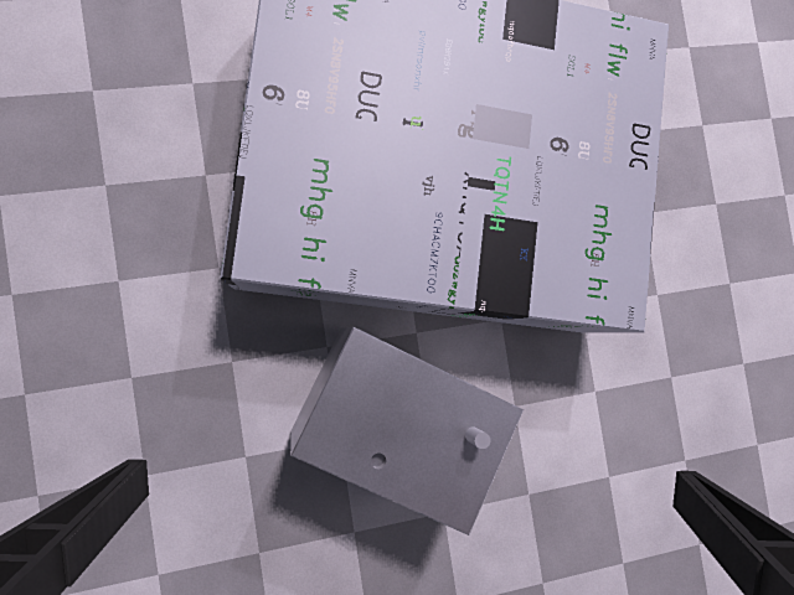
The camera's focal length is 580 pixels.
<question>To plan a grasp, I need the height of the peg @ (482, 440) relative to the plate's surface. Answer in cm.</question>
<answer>1.2</answer>
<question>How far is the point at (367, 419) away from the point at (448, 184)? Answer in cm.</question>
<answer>9.7</answer>
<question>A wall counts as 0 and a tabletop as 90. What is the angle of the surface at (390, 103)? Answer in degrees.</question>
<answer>90</answer>
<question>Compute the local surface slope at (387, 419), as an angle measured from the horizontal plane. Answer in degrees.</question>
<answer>0</answer>
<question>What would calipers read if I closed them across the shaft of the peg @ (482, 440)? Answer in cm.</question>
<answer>0.6</answer>
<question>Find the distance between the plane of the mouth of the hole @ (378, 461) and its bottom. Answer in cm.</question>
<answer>0.4</answer>
